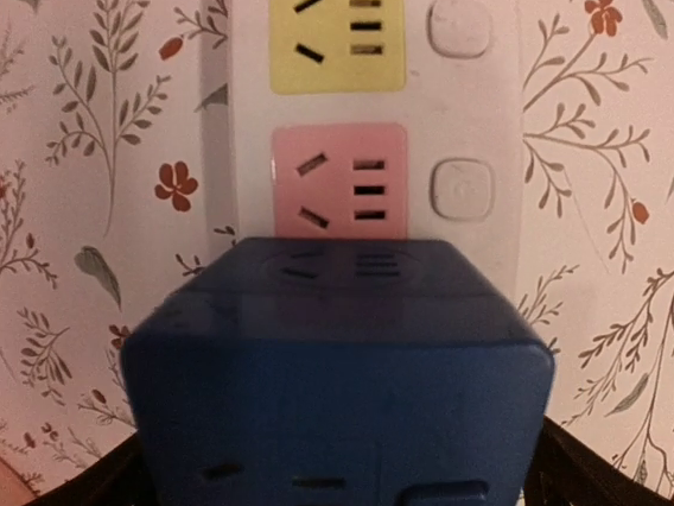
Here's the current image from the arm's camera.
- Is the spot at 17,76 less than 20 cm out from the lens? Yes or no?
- yes
